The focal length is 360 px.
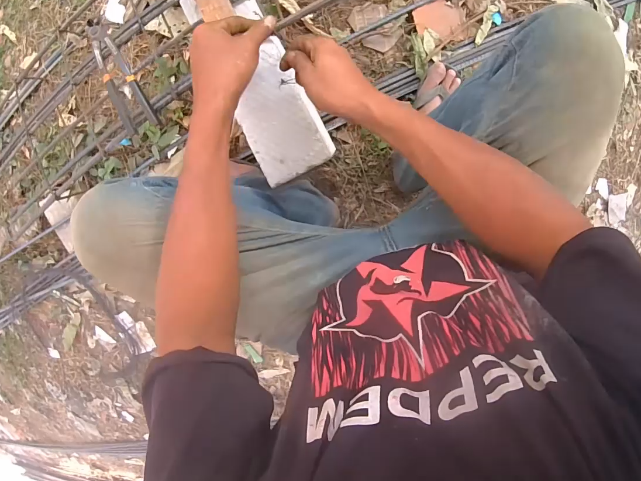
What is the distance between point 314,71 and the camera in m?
0.345

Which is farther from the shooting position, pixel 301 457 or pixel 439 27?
pixel 439 27

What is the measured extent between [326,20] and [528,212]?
55.2 centimetres

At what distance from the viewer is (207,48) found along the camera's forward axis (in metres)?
0.318

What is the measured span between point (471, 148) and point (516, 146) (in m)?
0.057

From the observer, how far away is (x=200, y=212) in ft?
1.019

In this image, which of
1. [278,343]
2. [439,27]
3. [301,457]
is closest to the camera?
[301,457]

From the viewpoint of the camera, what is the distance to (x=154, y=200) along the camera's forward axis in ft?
1.171

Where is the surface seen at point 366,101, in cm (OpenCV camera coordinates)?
(4.6, -13.5, 33.4)

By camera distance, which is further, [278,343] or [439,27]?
[439,27]

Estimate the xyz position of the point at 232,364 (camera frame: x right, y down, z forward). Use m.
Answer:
(-0.076, 0.110, 0.295)

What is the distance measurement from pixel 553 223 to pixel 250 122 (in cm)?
40.3

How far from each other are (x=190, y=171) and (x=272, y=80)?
0.222 meters

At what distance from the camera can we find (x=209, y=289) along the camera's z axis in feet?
1.040

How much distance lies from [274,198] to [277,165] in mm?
68

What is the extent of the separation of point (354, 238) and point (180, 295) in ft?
0.689

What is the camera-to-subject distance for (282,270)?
1.307 ft

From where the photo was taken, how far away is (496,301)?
263 mm

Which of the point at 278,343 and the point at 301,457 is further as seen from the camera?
the point at 278,343

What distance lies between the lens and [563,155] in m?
0.281

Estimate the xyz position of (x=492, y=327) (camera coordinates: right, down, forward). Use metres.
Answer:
(0.122, 0.064, 0.232)

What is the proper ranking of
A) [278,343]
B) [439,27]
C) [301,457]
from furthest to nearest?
[439,27], [278,343], [301,457]

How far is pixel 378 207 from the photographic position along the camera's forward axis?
71.7 cm
